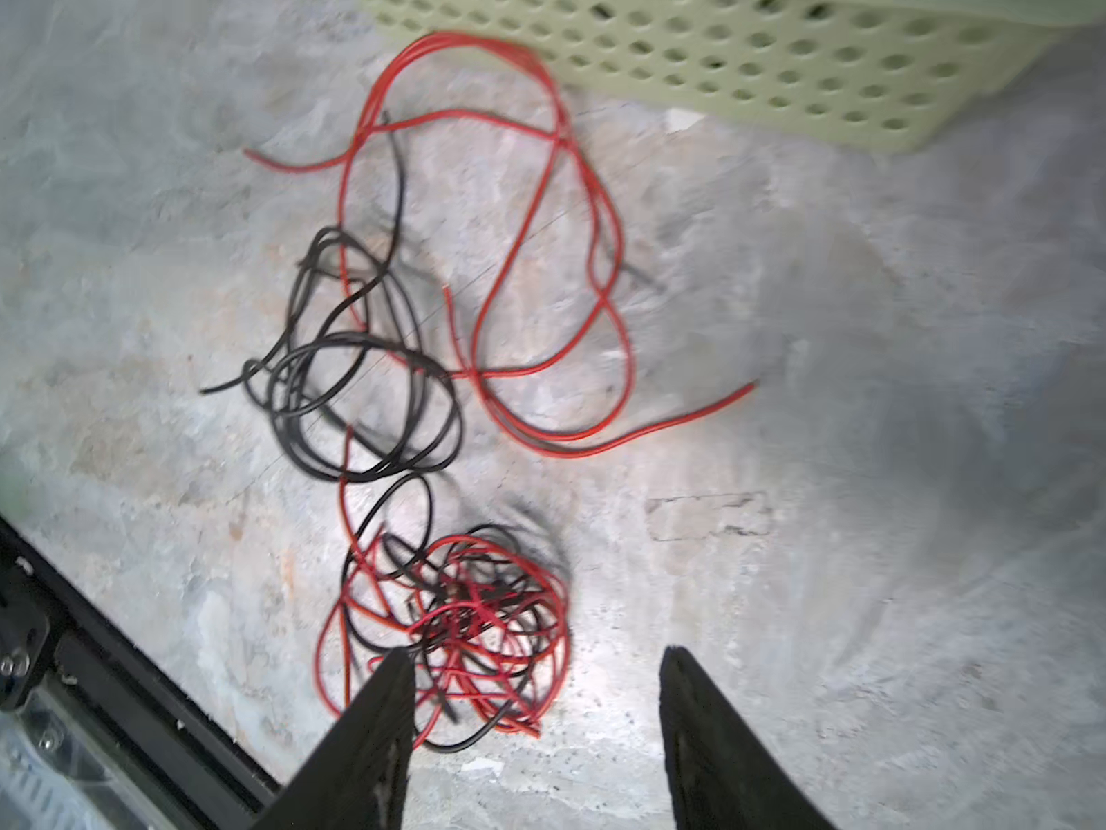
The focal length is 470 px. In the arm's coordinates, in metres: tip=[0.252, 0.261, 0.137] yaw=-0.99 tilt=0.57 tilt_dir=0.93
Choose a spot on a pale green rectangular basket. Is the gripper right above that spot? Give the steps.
Pale green rectangular basket: at (851, 73)
Where the gripper would land: (590, 543)
Offset right in the picture ≈ 0.100 m
Offset up in the picture ≈ 0.175 m
Picture right, in the arm's axes = (cos(yaw), sin(yaw)) = (cos(-0.99), sin(-0.99)) = (0.549, -0.836)
Picture up, in the arm's axes = (-sin(yaw), cos(yaw)) = (0.836, 0.549)
Move = offset right × picture right + offset up × picture up = 0.100 × (0.549, -0.836) + 0.175 × (0.836, 0.549) = (0.201, 0.012) m
New position = tip + move = (0.252, 0.261) + (0.201, 0.012) = (0.453, 0.273) m
Distance to move = √(0.201² + 0.012²) = 0.201 m
Lined up (within 0.02 m)? 0.201 ≥ 0.02, so no
